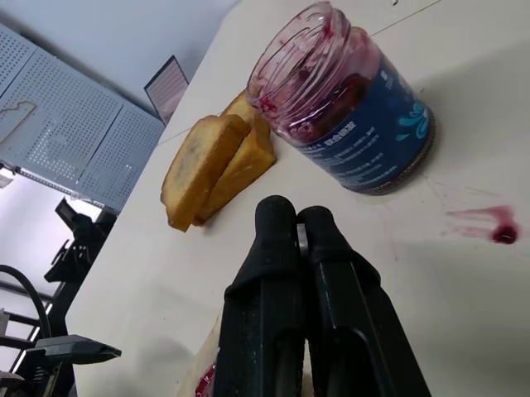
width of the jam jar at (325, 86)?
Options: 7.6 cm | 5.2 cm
5.2 cm
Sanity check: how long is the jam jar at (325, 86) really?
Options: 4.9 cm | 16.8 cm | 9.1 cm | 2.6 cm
9.1 cm
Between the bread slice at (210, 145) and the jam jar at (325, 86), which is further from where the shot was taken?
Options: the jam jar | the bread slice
the bread slice
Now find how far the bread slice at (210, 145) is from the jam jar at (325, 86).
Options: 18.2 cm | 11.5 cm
18.2 cm
